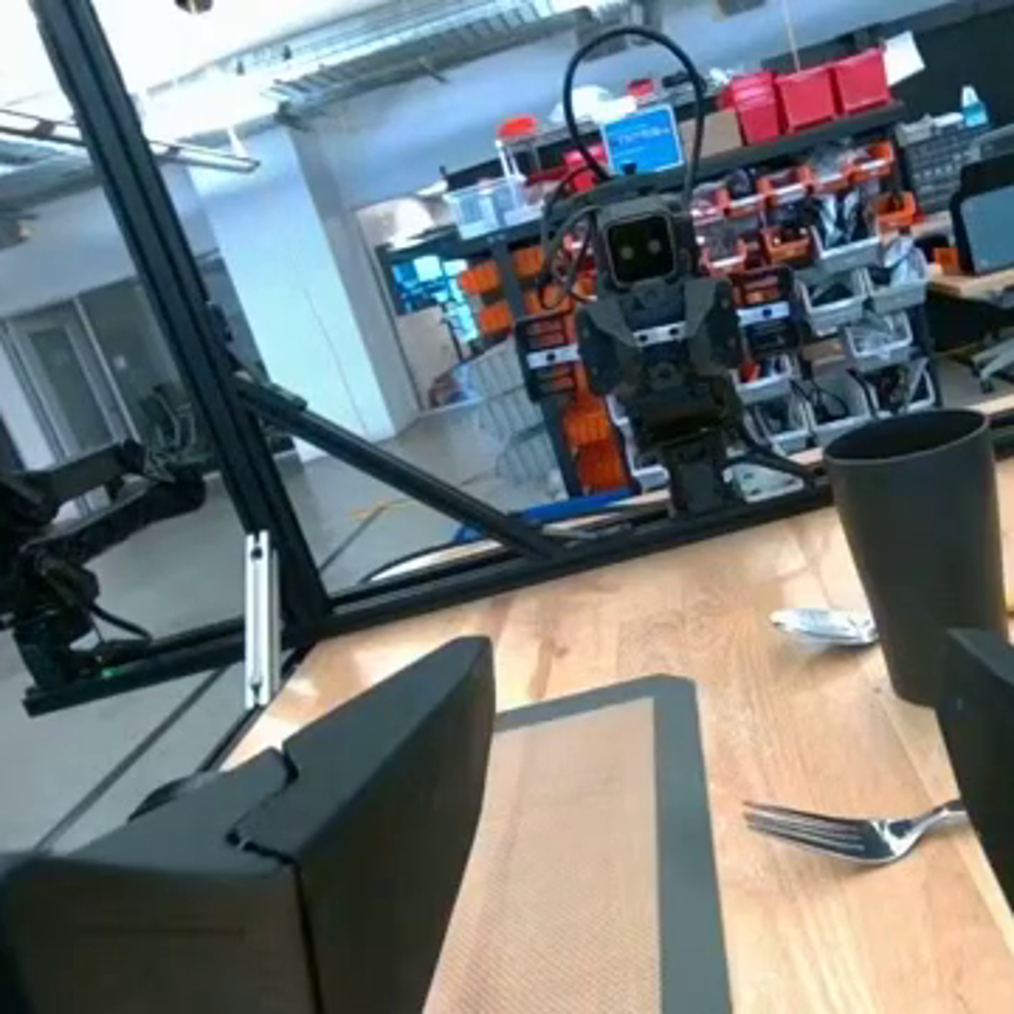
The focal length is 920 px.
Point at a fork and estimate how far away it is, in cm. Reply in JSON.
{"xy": [874, 843], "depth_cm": 35.9}
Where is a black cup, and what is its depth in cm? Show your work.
Location: (911, 466)
Opposite edges: (860, 572), (998, 543)
Size in the image = √((998 − 860)² + (572 − 543)²) = 141 px
Actual size ≈ 6.3 cm
Depth = focal length × actual size ÷ size in the image = 920 × 6.3 ÷ 141 = 41.1 cm
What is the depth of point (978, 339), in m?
3.763
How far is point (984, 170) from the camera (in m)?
2.178
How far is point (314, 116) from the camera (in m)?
4.929
